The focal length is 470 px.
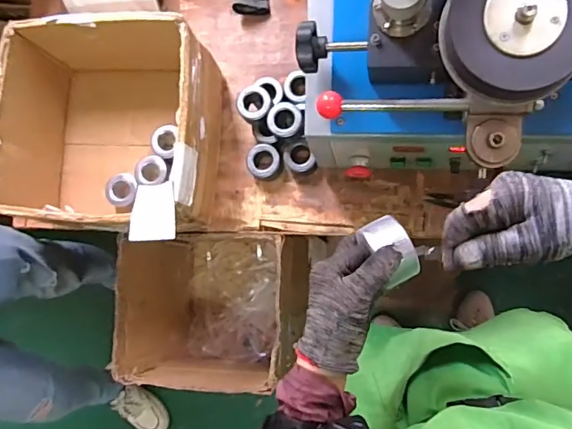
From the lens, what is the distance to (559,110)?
2.073ft

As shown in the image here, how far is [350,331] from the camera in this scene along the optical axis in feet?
1.302

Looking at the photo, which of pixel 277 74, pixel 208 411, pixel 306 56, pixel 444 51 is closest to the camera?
pixel 444 51

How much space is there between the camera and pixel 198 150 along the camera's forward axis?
0.798 meters

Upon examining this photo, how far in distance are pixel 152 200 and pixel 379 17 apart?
412 mm

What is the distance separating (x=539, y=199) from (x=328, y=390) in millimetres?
231

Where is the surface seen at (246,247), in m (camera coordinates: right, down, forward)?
(-0.092, 0.085, 1.177)

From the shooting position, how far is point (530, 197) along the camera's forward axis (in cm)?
32.5

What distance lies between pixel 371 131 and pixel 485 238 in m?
0.374

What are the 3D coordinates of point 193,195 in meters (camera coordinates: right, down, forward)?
(-0.148, -0.029, 0.796)

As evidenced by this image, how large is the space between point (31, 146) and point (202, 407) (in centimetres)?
101.1

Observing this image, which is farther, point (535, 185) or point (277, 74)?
point (277, 74)

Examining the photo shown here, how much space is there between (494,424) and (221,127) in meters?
0.717

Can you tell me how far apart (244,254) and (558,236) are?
0.922 metres

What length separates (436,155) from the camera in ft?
2.485

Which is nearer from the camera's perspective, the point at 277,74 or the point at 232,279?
the point at 277,74

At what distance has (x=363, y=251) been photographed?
42.9cm

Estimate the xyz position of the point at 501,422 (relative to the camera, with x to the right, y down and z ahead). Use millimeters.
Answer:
(166, 160, 340)

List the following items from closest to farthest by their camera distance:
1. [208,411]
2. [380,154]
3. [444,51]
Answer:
1. [444,51]
2. [380,154]
3. [208,411]

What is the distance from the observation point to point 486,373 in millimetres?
474

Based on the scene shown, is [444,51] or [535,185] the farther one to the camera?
[444,51]

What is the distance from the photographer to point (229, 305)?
114.1cm

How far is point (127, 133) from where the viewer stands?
3.145 feet
